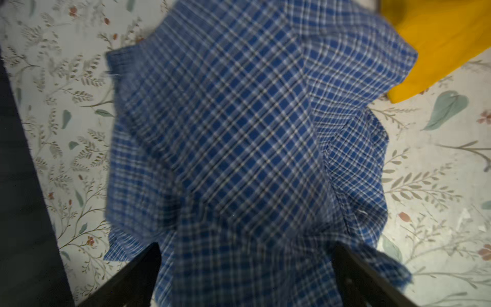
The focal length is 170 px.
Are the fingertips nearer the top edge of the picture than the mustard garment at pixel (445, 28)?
No.
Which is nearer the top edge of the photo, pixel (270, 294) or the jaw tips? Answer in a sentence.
The jaw tips are closer to the top edge than pixel (270, 294).
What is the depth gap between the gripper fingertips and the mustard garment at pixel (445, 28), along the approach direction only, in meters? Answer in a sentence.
Along the gripper's pointing direction, the mustard garment at pixel (445, 28) lies ahead of the fingertips by 0.08 meters.
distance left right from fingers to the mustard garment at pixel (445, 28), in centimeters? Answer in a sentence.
The horizontal offset in the image from the tool tip to the mustard garment at pixel (445, 28) is 14 centimeters right.
